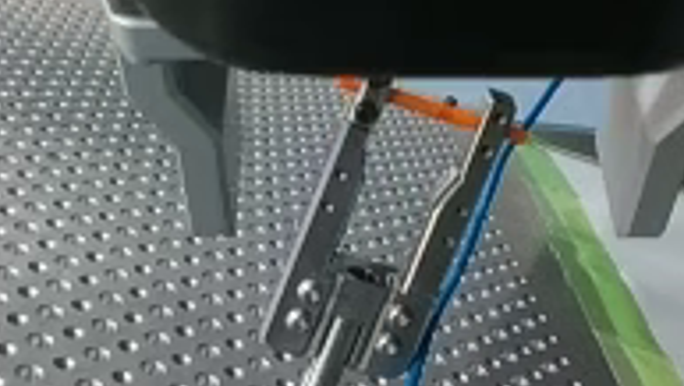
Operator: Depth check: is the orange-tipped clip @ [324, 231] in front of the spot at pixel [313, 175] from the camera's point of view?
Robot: Yes
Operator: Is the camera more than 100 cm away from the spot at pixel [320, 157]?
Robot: No
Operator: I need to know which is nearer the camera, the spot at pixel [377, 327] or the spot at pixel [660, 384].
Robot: The spot at pixel [377, 327]
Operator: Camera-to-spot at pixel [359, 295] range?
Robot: 21.7 cm
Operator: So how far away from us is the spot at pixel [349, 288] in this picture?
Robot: 21.6 cm
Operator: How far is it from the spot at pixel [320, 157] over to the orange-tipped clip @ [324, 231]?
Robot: 43.7 cm
